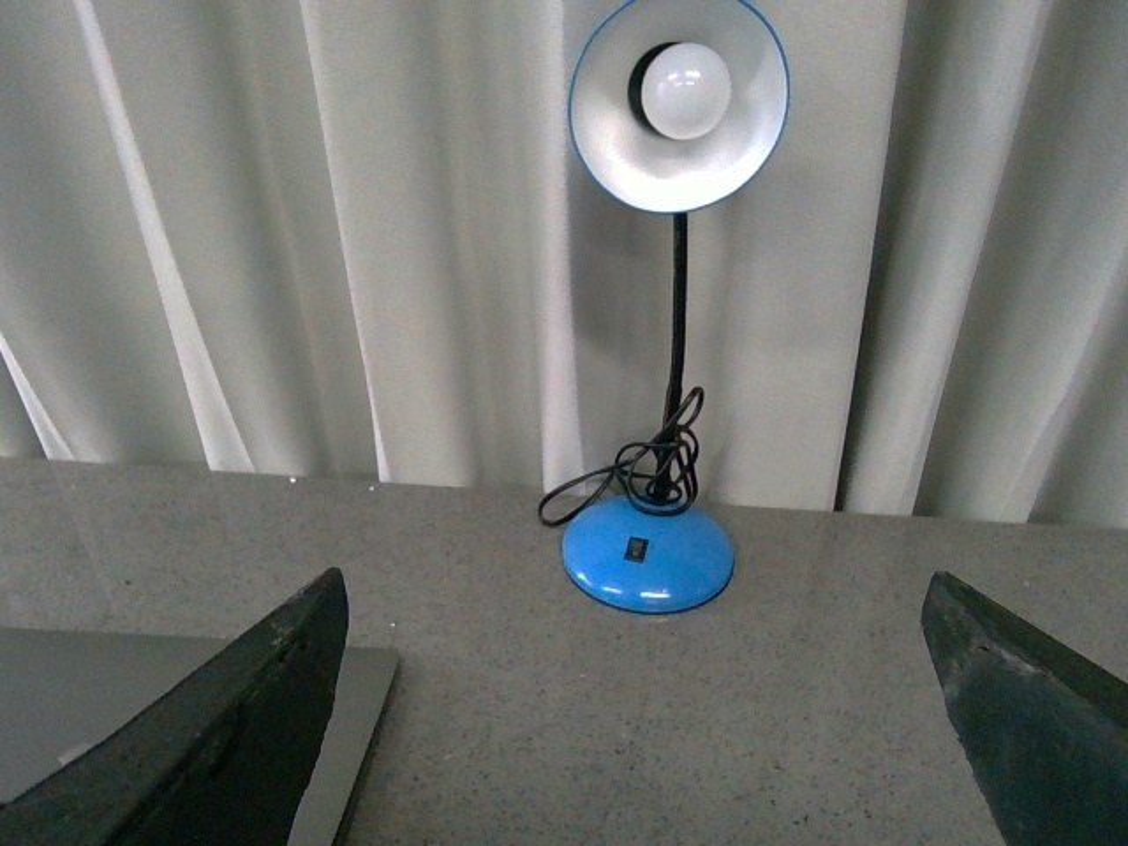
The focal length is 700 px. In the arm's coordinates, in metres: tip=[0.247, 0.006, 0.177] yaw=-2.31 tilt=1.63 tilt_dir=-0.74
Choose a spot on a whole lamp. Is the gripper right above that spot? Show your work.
Whole lamp: pixel (649, 549)
Where the gripper would land: below the image
Error right in the image ≈ 0.050 m
Error up in the image ≈ 0.364 m
Image right, in the arm's axes = (cos(yaw), sin(yaw)) = (cos(-2.31), sin(-2.31)) = (-0.674, -0.739)
Image up, in the arm's axes = (-sin(yaw), cos(yaw)) = (0.739, -0.674)
Move = error right × image right + error up × image up = 0.050 × (-0.674, -0.739) + 0.364 × (0.739, -0.674) = (0.235, -0.282) m
New position = tip + move = (0.247, 0.006) + (0.235, -0.282) = (0.482, -0.276) m
Length of the move = √(0.235² + (-0.282)²) = 0.367 m
Lined up (within 0.02 m)? 0.367 ≥ 0.02, so no
